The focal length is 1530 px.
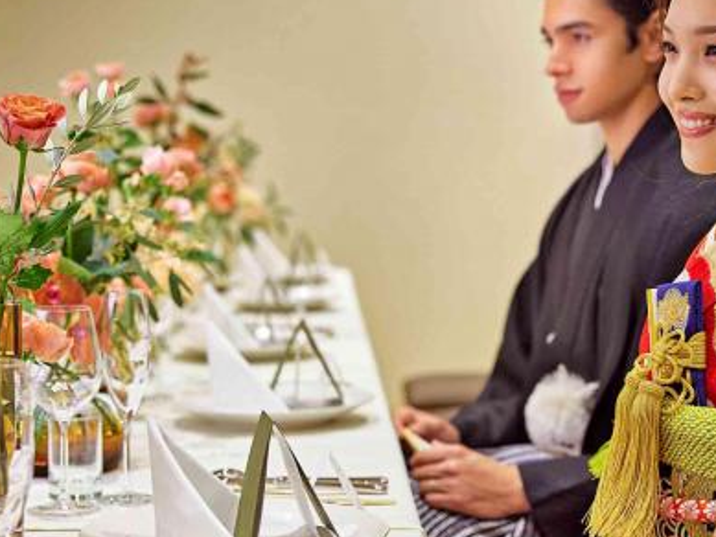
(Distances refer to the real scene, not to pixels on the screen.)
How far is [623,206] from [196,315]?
3.13 ft

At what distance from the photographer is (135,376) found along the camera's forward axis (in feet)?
5.51

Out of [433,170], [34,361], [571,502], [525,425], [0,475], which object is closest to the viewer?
[0,475]

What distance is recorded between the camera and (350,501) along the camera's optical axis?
164cm

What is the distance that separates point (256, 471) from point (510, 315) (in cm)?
172

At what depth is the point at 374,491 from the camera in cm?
173

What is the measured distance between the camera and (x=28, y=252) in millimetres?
1532

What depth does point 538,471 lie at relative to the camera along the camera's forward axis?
2.33 m

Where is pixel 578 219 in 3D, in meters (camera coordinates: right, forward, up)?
(0.42, 2.91, 0.09)

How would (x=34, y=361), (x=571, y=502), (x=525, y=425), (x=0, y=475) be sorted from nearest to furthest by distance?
1. (x=0, y=475)
2. (x=34, y=361)
3. (x=571, y=502)
4. (x=525, y=425)

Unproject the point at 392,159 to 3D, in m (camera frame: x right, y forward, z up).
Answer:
(0.13, 5.69, 0.41)

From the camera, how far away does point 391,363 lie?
18.9 feet

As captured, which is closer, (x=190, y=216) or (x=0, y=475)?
(x=0, y=475)

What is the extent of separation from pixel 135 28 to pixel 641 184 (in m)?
3.35

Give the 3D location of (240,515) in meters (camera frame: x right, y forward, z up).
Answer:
(-0.11, 1.39, -0.22)

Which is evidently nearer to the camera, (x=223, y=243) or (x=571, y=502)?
(x=571, y=502)

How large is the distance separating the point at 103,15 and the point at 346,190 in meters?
1.09

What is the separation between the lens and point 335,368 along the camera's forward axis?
268cm

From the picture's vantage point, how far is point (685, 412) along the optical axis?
4.96 ft

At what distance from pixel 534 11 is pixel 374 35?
610 mm

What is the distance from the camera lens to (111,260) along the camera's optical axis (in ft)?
6.80

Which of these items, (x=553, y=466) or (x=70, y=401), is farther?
(x=553, y=466)

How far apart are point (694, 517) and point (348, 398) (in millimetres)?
911
